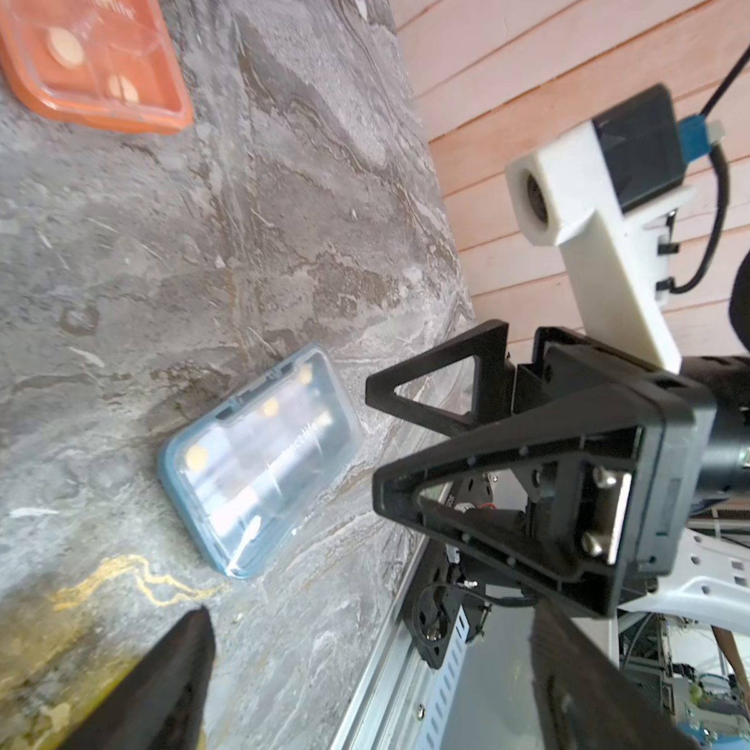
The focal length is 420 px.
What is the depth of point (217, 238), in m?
0.216
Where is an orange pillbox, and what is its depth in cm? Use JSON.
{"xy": [87, 58], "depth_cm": 15.5}
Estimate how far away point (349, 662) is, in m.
0.266
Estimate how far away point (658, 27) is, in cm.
41.7
